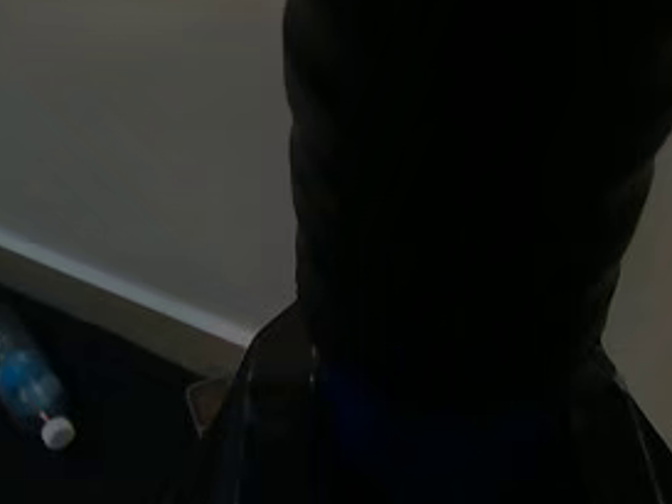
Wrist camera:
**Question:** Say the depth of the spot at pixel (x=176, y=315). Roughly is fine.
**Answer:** Around 96cm.

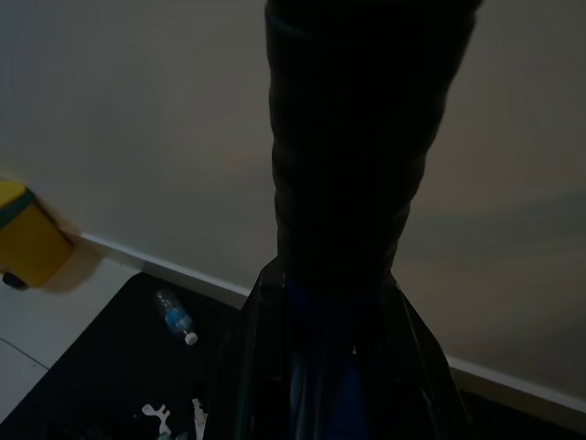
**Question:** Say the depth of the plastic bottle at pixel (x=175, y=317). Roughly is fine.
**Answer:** Around 95cm.

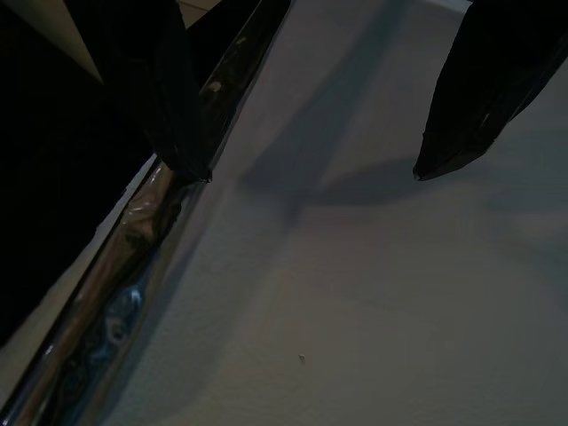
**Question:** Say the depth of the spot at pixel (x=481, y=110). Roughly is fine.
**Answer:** Around 8cm.

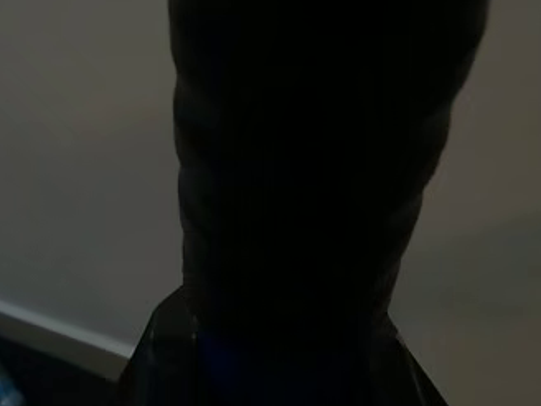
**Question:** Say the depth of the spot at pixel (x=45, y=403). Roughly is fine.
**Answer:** Around 95cm.

